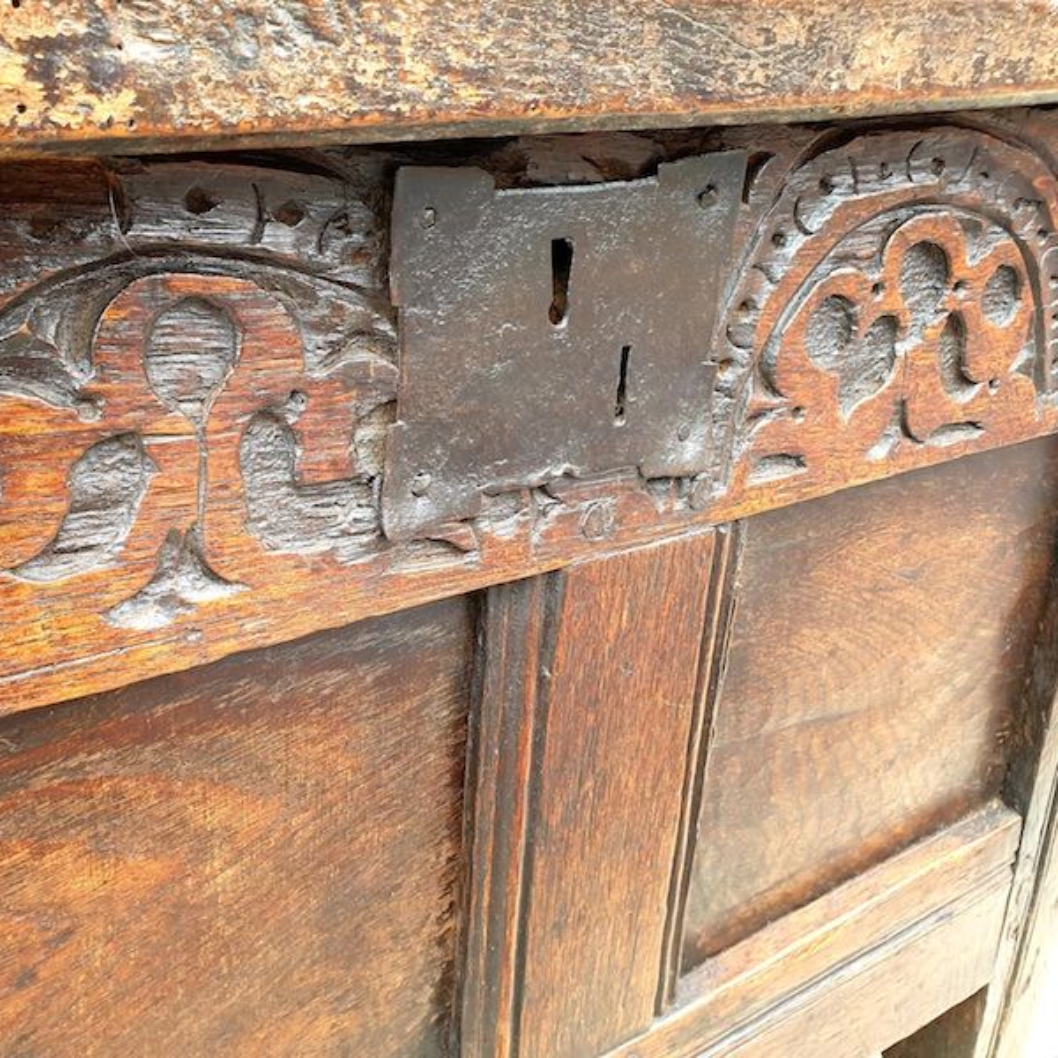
### Find the depth of the iron lock plate. Round it.
56 centimeters

### the depth at the spot at (427, 293)? Round it.
53 centimeters

### The spot at (219, 551) and the spot at (797, 603): which is further from the camera?
The spot at (797, 603)

